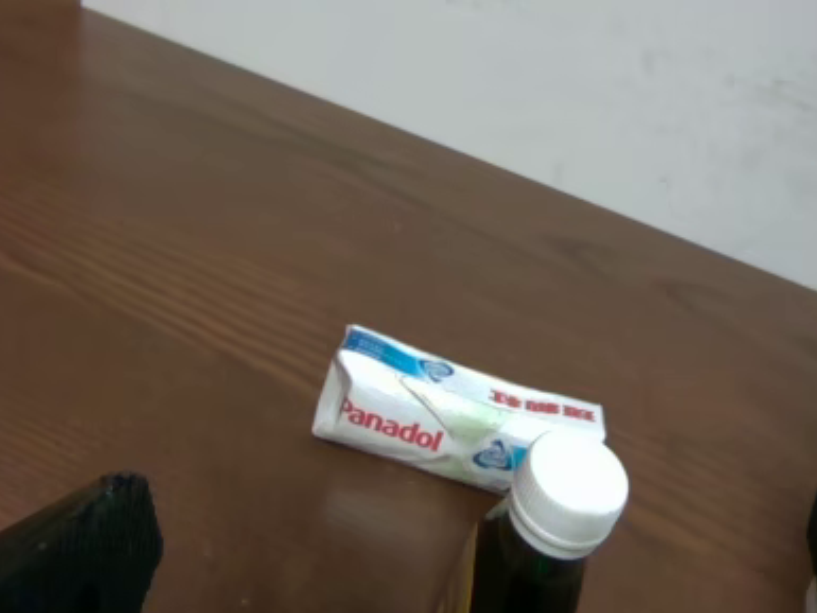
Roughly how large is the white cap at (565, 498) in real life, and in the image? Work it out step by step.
Real size ~ 3.4 cm
Edge pixels: (540, 550), (595, 440)
Apparent size = sqrt((595 - 540)**2 + (550 - 440)**2) = 123 px
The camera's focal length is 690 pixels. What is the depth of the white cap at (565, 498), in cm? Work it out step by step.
Distance from the camera = focal length * real size / apparent size = 690 * 3.4 / 123 = 19.1 cm
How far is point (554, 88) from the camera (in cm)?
59.3
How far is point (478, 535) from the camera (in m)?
0.206
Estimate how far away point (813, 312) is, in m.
0.572
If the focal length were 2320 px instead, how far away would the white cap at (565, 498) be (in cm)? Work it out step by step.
Distance from the camera = focal length * real size / apparent size = 2320 * 3.4 / 123 = 64.1 cm
